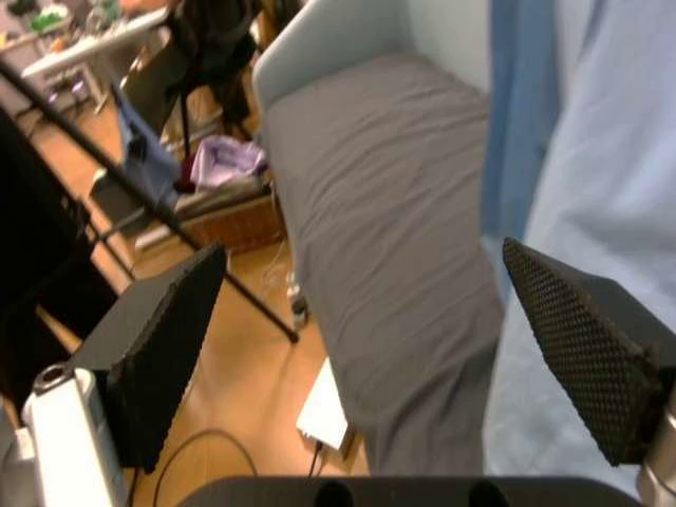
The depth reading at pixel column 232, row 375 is 113.6 centimetres.
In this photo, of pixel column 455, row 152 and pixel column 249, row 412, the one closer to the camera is pixel column 455, row 152.
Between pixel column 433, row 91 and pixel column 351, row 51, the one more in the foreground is pixel column 433, row 91.
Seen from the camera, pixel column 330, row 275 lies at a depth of 62.1 centimetres.
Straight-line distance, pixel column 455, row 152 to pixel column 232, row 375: 86.4 centimetres.
